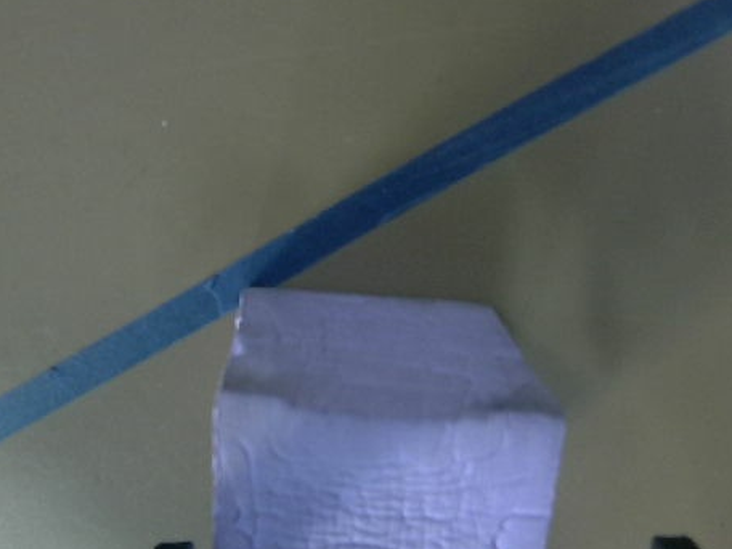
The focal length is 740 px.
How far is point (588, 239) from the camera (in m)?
0.184
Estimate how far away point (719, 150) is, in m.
0.180
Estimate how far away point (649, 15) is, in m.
0.169
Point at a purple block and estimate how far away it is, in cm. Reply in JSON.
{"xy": [379, 504], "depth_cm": 12.9}
